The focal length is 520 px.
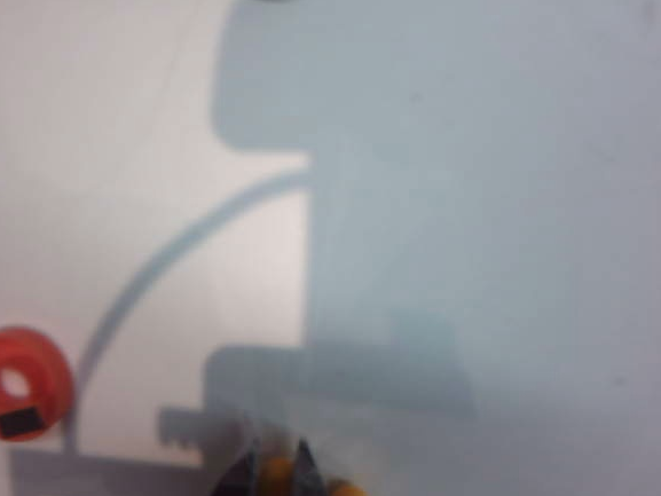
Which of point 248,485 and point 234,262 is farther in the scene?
point 234,262

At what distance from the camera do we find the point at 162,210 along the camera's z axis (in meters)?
0.10

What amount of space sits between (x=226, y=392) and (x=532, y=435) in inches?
2.40

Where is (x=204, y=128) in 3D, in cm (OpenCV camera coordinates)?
(-2.4, -2.3, 9.9)

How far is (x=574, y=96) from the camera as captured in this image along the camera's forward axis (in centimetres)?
9.0

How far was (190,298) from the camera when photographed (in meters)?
0.10

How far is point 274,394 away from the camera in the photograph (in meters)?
0.11

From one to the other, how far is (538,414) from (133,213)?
0.09 metres

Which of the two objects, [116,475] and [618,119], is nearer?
[618,119]

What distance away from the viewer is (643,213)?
91mm

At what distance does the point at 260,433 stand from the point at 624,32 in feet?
0.33

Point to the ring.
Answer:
[15,384]

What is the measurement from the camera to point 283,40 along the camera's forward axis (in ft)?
0.31

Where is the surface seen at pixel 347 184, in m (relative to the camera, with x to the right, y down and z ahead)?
(0.003, -0.012, 0.097)

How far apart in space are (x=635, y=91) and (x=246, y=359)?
0.281 feet

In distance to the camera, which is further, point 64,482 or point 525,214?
point 64,482

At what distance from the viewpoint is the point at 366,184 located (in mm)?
97

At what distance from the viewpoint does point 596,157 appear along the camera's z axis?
9.1cm
